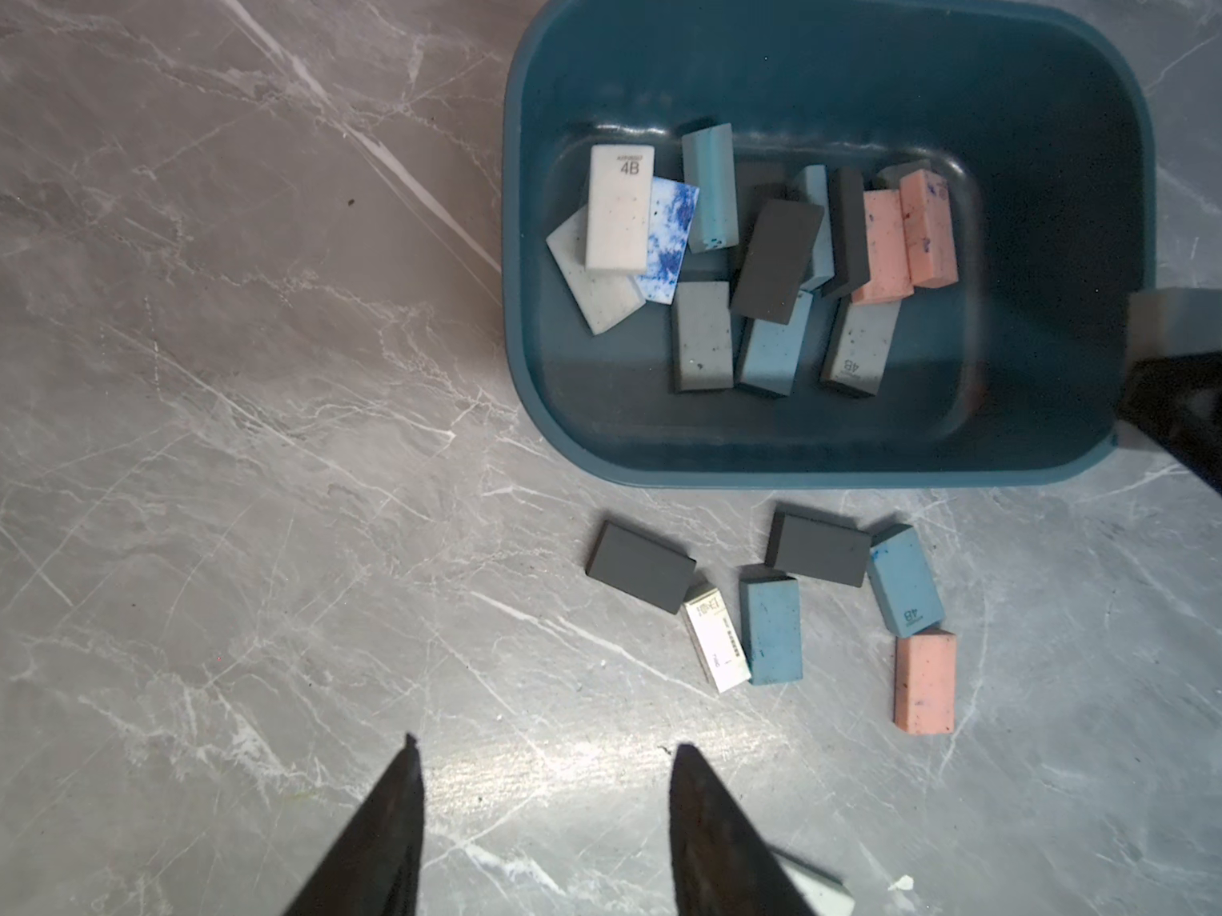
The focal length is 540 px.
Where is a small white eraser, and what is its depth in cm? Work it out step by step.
Position in the image: (619, 165)
Edge pixels: (588, 207), (649, 211)
Apparent span = √((649 − 588)² + (211 − 207)²) = 61 px
Actual span ≈ 2.4 cm
Depth = focal length × actual span ÷ apparent span = 540 × 2.4 ÷ 61 = 21.2 cm
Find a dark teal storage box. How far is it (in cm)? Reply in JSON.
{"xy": [992, 88], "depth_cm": 22.1}
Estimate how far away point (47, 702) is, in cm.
22.1
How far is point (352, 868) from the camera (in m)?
0.07
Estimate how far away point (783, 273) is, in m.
0.23
